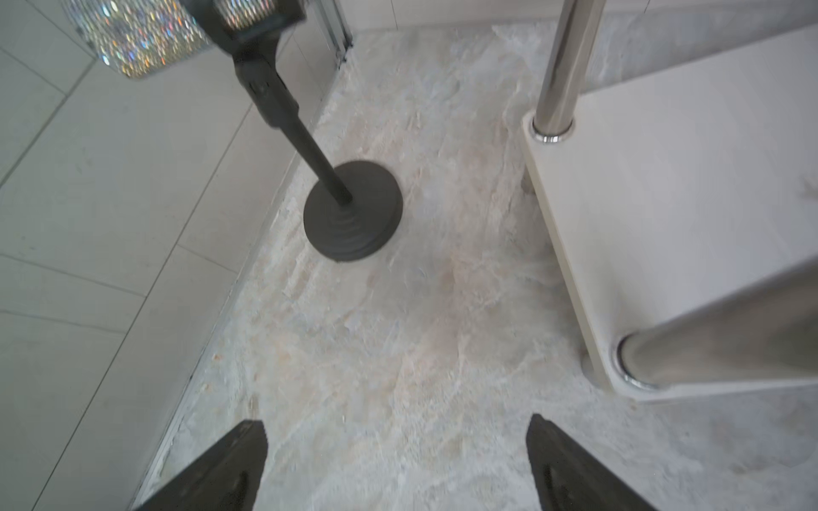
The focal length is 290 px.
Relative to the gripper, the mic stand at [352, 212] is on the left.
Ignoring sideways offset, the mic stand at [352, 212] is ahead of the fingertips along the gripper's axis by 22.2 cm.
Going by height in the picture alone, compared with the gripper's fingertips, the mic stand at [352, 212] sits higher.
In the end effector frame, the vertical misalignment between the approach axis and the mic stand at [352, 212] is 0.2 cm up.
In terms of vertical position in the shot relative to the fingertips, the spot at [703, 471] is further down.
